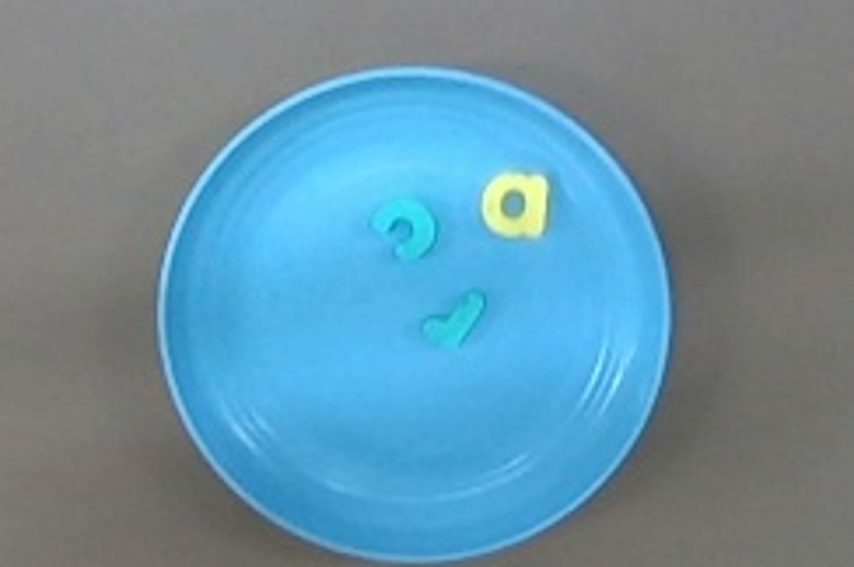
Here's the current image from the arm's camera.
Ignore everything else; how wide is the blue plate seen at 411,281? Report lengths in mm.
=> 197 millimeters.
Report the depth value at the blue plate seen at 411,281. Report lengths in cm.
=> 54.2 centimeters.
